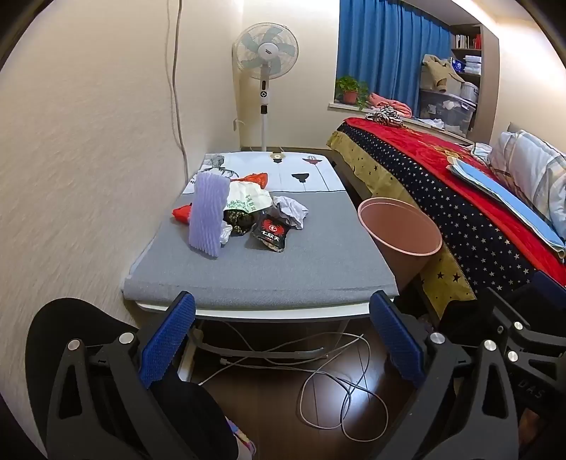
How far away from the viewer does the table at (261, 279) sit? 0.344 meters
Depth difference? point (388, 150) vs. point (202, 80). 0.113 meters
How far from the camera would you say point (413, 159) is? 0.603 meters
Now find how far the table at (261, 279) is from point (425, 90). 2.846 meters
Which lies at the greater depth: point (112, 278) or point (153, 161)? point (153, 161)
